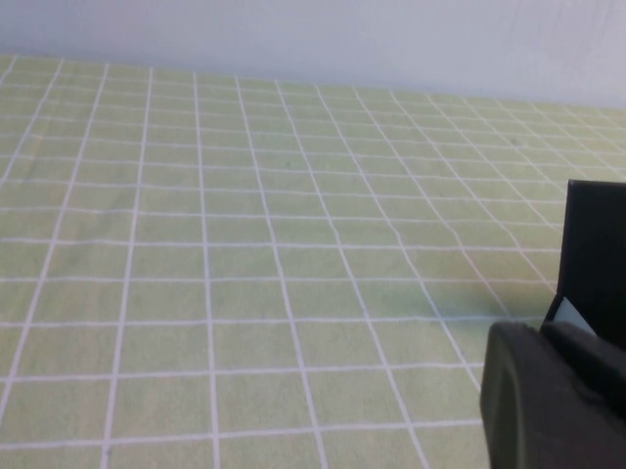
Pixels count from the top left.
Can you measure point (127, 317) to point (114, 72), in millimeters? about 382 millimeters
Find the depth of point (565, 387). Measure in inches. about 3.4 inches
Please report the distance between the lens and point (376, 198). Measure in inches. about 19.4 inches
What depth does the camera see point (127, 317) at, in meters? about 0.329 meters
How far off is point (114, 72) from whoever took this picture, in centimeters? about 62.3 centimeters
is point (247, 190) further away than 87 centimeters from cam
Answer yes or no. no
